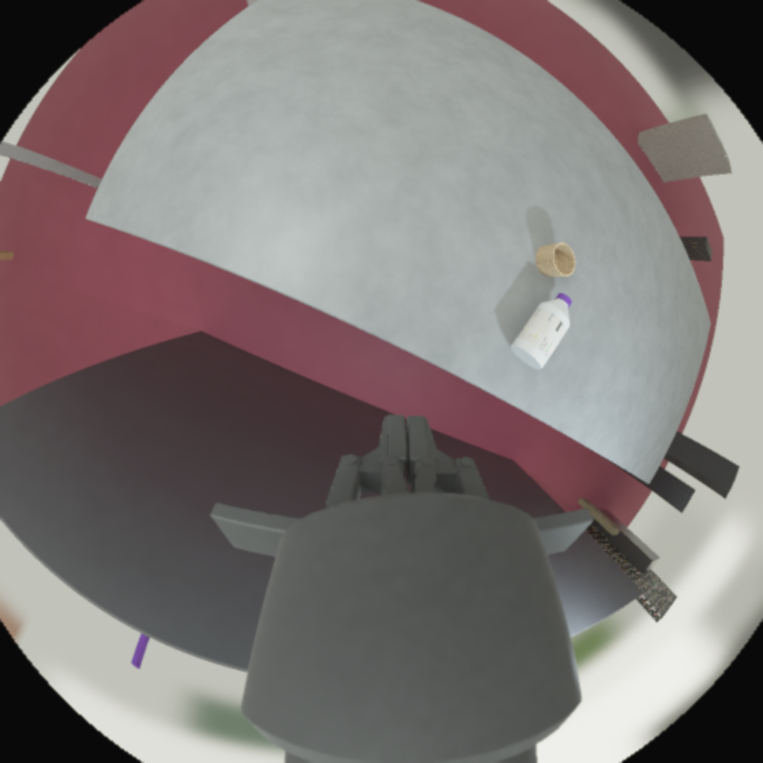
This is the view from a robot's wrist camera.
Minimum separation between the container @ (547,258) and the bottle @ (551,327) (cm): 2.9cm
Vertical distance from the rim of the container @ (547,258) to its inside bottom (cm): 4.5cm
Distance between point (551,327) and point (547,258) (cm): 12.2cm
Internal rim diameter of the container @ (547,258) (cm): 5.4cm
